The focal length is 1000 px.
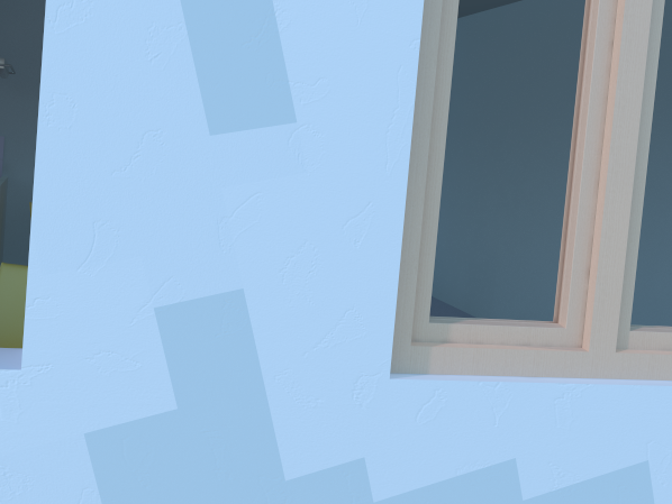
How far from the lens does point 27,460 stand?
1.95m

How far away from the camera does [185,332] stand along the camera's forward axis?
6.59 feet

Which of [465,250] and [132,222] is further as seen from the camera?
[465,250]

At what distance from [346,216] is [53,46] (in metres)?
0.67

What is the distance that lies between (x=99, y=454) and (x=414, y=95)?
0.97 meters

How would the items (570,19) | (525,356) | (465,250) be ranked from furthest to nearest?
(465,250), (570,19), (525,356)

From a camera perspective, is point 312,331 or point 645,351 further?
point 645,351

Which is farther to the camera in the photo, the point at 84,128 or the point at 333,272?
the point at 333,272

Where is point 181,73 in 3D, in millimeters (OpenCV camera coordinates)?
(-304, -352, 1945)

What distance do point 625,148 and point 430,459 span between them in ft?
2.74

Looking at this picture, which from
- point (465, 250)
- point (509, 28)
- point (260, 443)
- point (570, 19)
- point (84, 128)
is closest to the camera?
point (84, 128)

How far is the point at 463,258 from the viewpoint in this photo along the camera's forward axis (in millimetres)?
8355

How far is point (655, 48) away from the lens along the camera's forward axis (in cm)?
232

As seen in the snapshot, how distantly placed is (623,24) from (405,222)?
2.24 feet

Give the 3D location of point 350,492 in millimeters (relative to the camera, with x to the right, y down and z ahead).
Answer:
(29, 513, 2148)

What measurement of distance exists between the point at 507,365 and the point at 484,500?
302 mm

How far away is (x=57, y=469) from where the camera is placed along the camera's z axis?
6.46ft

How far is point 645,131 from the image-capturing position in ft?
7.68

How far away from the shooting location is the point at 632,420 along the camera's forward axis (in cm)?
232

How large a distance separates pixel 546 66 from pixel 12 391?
5781mm

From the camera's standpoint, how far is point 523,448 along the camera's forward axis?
88.7 inches

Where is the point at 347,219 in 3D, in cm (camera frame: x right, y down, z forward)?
(2, -7, 208)

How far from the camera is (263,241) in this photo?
80.0 inches
